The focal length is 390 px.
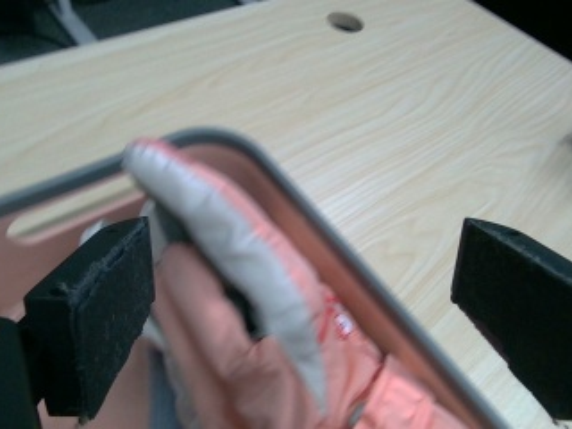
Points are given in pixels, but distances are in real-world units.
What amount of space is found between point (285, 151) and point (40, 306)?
308 mm

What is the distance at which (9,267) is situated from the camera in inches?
8.15

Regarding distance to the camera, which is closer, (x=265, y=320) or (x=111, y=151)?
(x=265, y=320)

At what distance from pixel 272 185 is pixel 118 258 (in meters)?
0.16

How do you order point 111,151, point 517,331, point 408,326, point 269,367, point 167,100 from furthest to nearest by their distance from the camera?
point 167,100 > point 111,151 > point 408,326 > point 269,367 > point 517,331

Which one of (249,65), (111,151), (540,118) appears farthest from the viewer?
(540,118)

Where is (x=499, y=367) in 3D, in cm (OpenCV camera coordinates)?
(15.2, 10.9, 28.1)

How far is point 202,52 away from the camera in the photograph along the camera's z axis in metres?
0.42

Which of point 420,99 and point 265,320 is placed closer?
point 265,320

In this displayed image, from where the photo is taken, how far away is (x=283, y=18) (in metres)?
0.48

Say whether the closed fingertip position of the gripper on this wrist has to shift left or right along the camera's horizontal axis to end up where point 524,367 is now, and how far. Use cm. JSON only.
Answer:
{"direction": "right", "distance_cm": 4.2}

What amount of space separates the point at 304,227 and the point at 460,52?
43.0 centimetres

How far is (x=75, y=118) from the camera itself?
331 millimetres

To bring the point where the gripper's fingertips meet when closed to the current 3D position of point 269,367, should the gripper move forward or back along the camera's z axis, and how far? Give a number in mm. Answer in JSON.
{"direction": "forward", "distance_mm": 29}

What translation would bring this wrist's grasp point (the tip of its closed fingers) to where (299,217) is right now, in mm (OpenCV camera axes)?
(3, -6, 110)

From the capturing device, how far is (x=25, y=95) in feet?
1.10

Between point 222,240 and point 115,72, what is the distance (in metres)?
0.31

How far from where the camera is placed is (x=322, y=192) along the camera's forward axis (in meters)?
0.34

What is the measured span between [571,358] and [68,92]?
1.304 feet

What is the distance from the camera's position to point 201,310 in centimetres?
15.0

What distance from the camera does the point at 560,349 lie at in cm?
7.0

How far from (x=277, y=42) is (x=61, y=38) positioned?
4.520 feet

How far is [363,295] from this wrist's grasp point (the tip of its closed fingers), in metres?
0.10

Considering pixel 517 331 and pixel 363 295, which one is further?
pixel 363 295

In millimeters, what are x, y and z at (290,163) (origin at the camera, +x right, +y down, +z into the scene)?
(4, -46, 350)

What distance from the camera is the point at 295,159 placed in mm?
355

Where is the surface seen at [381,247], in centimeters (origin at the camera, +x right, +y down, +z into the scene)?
(7.7, 2.7, 31.8)
